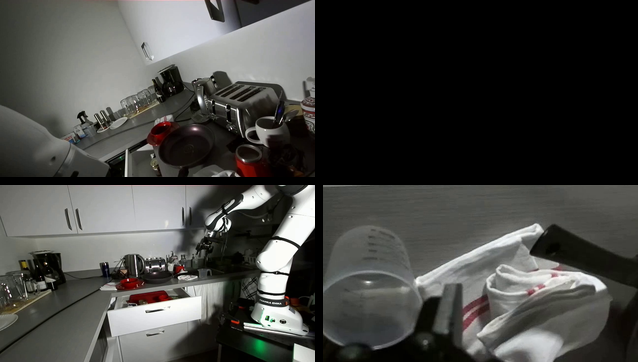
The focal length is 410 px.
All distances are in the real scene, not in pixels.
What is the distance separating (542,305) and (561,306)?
2.0cm

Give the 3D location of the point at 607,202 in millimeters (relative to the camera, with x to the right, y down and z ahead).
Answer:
(132, -73, 413)

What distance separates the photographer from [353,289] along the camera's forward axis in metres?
0.400

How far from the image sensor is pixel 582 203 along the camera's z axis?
406mm

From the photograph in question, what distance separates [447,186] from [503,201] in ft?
0.187

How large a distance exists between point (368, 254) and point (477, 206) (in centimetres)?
11.5

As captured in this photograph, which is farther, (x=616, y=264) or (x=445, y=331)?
(x=616, y=264)

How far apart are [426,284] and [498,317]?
88mm

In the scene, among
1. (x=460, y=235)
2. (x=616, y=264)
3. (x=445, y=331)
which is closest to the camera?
(x=445, y=331)

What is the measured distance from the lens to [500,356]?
1.398 ft

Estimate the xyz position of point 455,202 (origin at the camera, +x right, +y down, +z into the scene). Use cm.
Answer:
(-2.3, -6.6, 37.4)

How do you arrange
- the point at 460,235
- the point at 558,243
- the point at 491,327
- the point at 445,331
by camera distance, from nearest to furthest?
the point at 445,331
the point at 558,243
the point at 460,235
the point at 491,327

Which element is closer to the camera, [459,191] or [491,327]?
[459,191]

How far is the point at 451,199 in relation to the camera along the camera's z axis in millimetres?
372

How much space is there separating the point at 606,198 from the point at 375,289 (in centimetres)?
25.3

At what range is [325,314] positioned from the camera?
0.331 metres

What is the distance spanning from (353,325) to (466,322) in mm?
138

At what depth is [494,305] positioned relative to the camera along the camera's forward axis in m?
0.432

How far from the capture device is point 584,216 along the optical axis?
16.36 inches

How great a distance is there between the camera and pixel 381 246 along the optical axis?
33.7 cm

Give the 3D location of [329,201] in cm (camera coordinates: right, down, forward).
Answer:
(-12.9, -6.2, 35.0)

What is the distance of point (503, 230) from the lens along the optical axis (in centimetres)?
40.5
